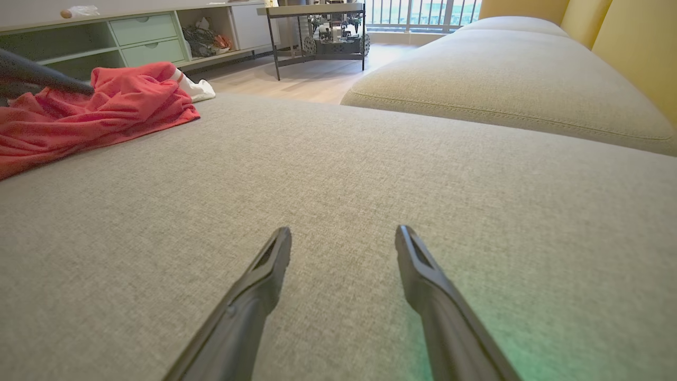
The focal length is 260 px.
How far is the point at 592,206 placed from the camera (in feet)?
0.448

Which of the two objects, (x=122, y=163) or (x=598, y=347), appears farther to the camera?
(x=122, y=163)

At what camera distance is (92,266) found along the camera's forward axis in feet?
0.412

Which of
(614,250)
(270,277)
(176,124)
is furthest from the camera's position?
(176,124)

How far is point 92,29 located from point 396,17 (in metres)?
3.267

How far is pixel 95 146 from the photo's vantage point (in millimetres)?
237

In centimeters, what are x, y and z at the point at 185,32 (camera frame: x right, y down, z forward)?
(-126.2, -149.4, 209.9)

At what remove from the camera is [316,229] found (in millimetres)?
132

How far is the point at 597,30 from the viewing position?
103.3 centimetres

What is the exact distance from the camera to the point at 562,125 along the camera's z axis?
37.8 cm

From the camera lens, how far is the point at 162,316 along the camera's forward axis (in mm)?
103

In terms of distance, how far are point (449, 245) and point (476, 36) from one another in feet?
3.689

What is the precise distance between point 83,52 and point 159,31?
48.5 cm

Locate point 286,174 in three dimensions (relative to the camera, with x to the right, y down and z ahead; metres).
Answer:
(-0.035, -0.025, 0.175)

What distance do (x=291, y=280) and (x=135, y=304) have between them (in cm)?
6.6

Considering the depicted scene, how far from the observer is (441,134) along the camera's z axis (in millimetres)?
223

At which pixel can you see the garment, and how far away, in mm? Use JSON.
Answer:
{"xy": [106, 111], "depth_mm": 234}

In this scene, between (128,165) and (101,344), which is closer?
(101,344)
